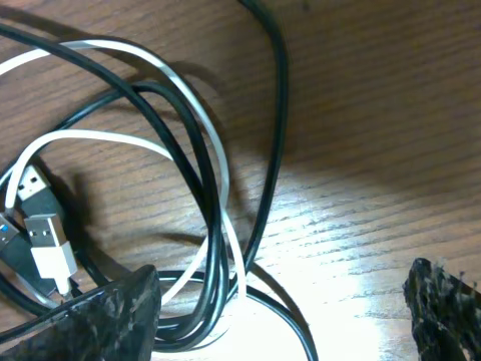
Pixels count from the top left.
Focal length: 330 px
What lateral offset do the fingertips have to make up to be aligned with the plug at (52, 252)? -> 93 millimeters left
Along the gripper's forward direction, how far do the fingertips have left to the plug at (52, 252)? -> roughly 36 millimeters
